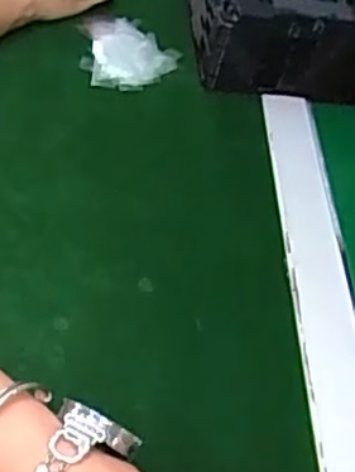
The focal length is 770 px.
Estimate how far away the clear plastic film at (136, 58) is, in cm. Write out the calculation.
Opposite edges: (82, 58), (179, 58)
Real span ≈ 9.3 cm
Apparent span = 179 − 82 = 97 px
Depth = focal length × real span ÷ apparent span = 770 × 9.3 ÷ 97 = 73.8 cm
